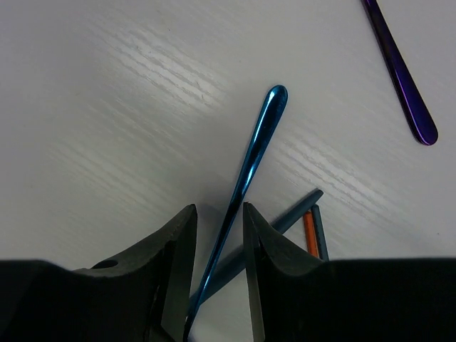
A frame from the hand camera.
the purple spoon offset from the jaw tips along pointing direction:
1.3 inches.
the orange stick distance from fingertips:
2.2 inches.
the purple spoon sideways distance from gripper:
Right 4.3 inches.
